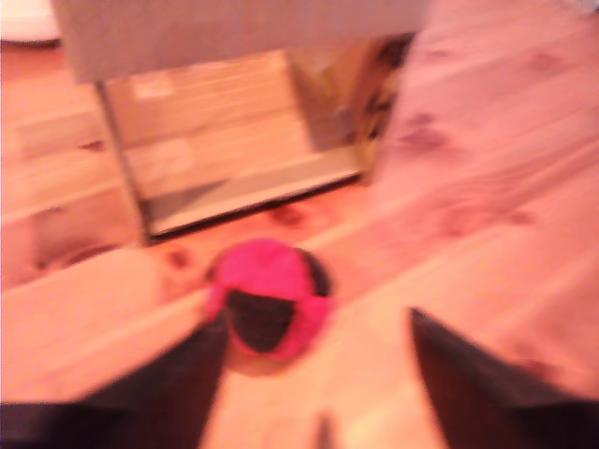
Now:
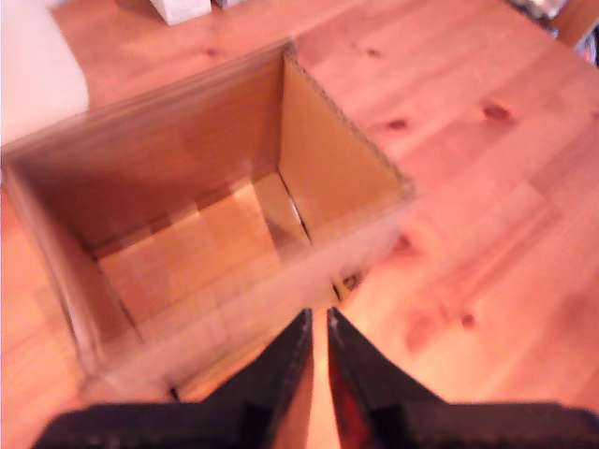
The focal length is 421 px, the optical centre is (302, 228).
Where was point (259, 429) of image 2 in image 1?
on the gripper
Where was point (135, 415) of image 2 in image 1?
on the gripper
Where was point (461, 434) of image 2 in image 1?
on the gripper
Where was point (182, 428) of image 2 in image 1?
on the gripper
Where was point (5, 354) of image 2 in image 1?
out of view
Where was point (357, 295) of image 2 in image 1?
[383, 180]
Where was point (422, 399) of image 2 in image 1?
on the gripper
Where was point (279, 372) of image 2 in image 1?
on the gripper
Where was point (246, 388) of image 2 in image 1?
on the gripper
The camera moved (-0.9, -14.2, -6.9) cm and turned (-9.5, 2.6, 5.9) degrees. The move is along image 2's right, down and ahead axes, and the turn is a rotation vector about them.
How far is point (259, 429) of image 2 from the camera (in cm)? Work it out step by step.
Match in image 1: it moves with the camera, so can't triangulate
Depth ~ 5.9 cm
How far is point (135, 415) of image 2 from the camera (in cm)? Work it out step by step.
Match in image 1: it moves with the camera, so can't triangulate
Depth ~ 5.5 cm
